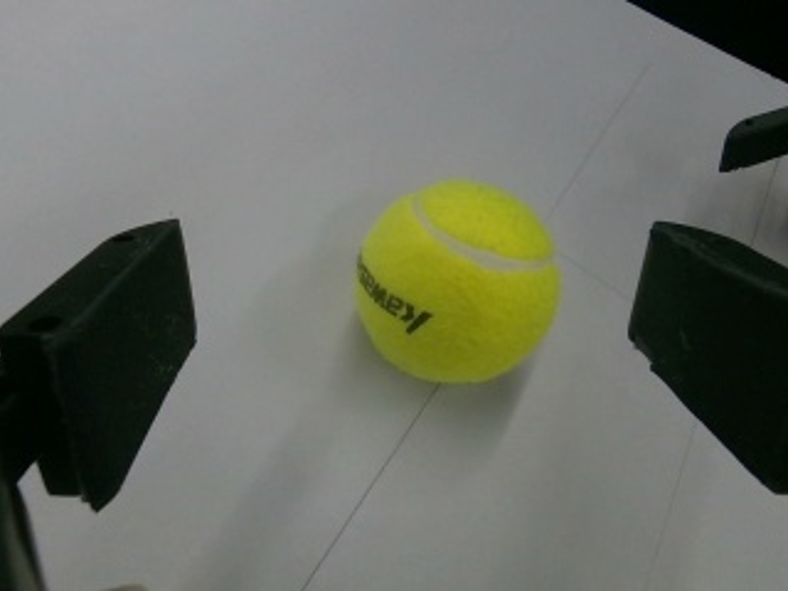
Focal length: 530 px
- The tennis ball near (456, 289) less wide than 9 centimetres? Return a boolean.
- True
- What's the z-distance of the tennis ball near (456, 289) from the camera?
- 0.147 metres
